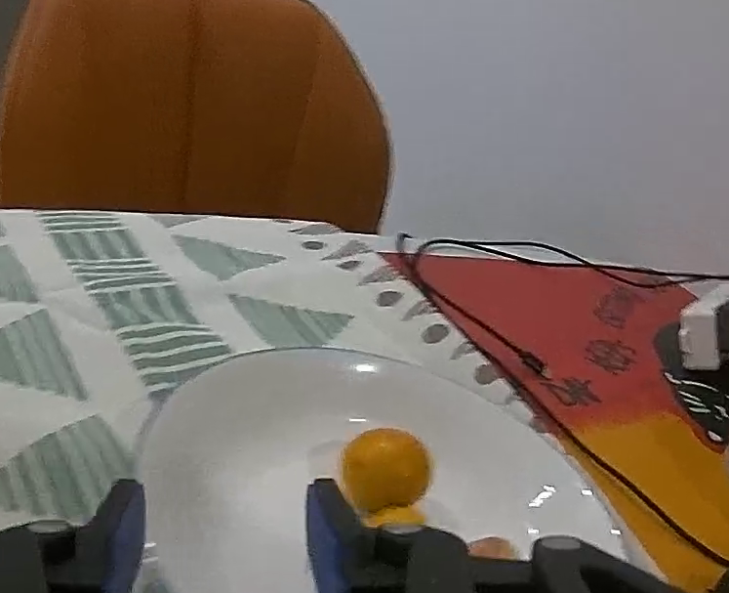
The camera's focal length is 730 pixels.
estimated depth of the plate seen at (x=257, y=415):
31.4 centimetres
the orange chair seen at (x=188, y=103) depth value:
76.9 centimetres
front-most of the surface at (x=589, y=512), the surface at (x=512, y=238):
the surface at (x=589, y=512)
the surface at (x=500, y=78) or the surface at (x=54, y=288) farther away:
the surface at (x=500, y=78)
